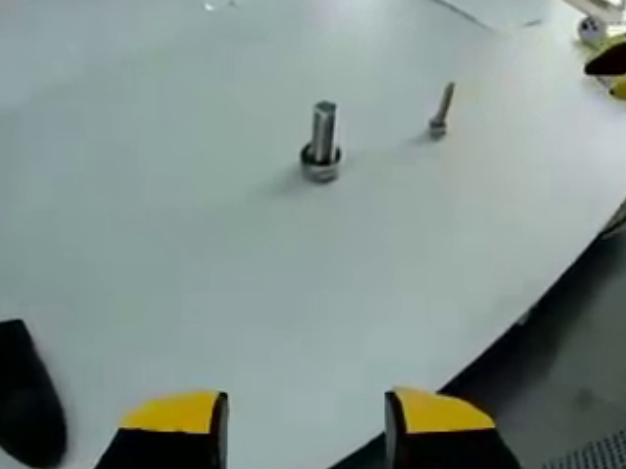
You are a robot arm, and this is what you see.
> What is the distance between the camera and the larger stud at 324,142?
approx. 32.7 cm
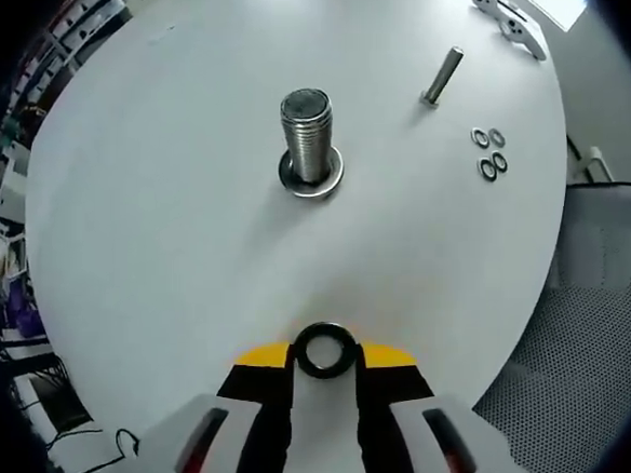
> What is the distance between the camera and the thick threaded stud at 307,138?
approx. 8.2 cm
